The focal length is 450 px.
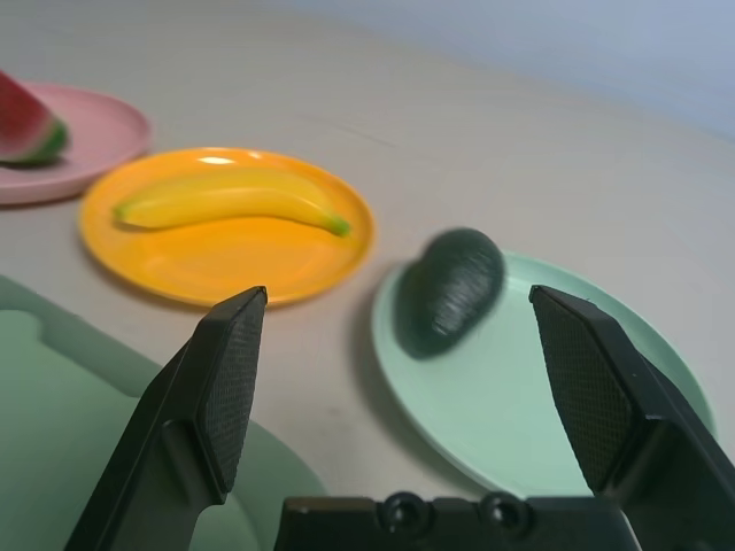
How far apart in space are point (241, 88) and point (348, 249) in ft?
1.139

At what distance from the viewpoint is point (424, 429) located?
0.213m

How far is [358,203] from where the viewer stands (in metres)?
0.356

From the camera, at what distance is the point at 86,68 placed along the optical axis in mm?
521

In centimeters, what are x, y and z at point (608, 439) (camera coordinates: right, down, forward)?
(4.7, 3.1, 8.5)

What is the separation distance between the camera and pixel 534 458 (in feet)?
0.722

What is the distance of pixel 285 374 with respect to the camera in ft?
0.792

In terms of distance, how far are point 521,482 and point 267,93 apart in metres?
0.518

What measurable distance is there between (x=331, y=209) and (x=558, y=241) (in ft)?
0.675

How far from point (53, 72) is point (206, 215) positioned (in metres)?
0.344

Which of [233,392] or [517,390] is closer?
[233,392]

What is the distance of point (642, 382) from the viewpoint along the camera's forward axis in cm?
8.2

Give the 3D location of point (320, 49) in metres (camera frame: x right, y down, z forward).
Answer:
(-0.069, -0.385, 0.769)

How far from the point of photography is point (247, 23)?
0.821 meters

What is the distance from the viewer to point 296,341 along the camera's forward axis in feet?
0.855

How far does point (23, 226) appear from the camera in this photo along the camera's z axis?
0.975 ft

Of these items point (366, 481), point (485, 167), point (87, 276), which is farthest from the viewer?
point (485, 167)

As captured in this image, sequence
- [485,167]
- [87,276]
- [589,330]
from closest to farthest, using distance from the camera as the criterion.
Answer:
[589,330], [87,276], [485,167]

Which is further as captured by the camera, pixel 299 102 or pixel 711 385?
pixel 299 102

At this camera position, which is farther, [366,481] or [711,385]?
[711,385]

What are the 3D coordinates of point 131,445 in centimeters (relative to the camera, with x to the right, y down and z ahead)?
(-3.7, 2.8, 7.2)

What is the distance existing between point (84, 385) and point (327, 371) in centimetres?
11.9

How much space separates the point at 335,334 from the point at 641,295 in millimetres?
252
